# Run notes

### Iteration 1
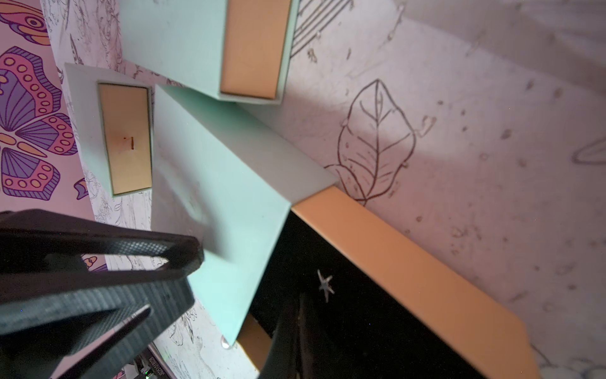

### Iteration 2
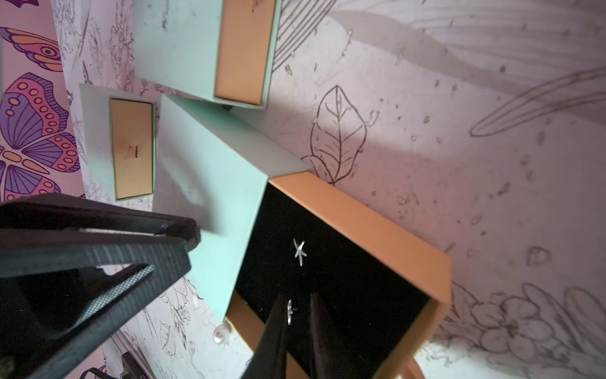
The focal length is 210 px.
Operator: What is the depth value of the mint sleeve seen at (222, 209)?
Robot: It's 0.106m away.
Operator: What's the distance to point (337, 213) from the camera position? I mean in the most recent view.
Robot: The camera is 0.080m from point (337, 213).
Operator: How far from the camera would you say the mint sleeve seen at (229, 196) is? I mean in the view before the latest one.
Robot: The camera is 0.086m from the mint sleeve seen at (229, 196).
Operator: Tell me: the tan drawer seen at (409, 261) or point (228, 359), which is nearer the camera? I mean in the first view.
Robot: The tan drawer seen at (409, 261), it seems.
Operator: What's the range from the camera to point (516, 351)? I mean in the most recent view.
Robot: Maybe 0.076m.
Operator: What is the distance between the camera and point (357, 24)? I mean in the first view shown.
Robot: Looks like 0.078m.
